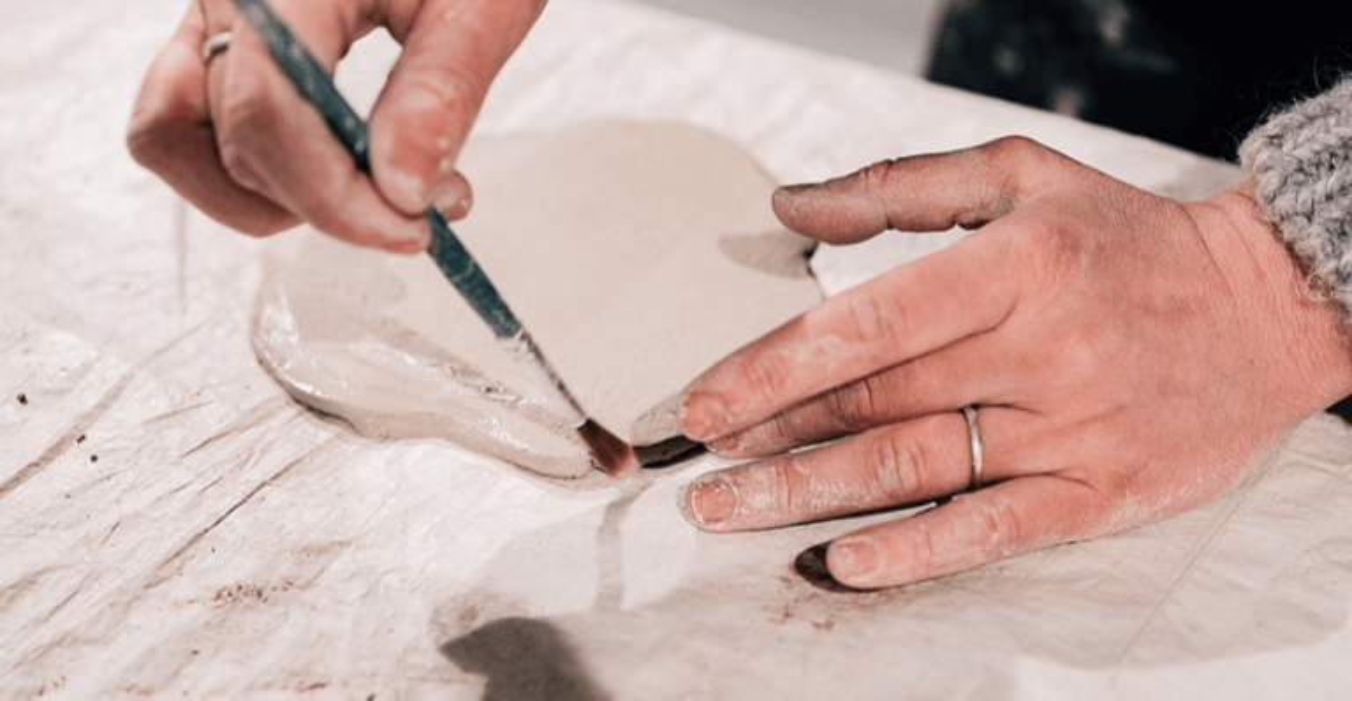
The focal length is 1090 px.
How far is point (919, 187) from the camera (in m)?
0.263
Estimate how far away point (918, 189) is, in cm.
26.3
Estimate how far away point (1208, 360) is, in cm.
23.9
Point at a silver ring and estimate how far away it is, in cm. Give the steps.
Pixel: (974, 446)
Opposite edges: (970, 405), (979, 488)
Span in the image = √((979 - 970)² + (488 - 405)²) = 83 px
Physical span ≈ 1.8 cm
Depth = focal length × physical span / span in the image = 1090 × 1.8 / 83 = 23.6 cm
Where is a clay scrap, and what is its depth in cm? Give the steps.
Pixel: (569, 275)
Opposite edges: (268, 365), (801, 238)
Span in the image = √((801 - 268)² + (365 - 238)²) = 548 px
Physical span ≈ 14.8 cm
Depth = focal length × physical span / span in the image = 1090 × 14.8 / 548 = 29.4 cm
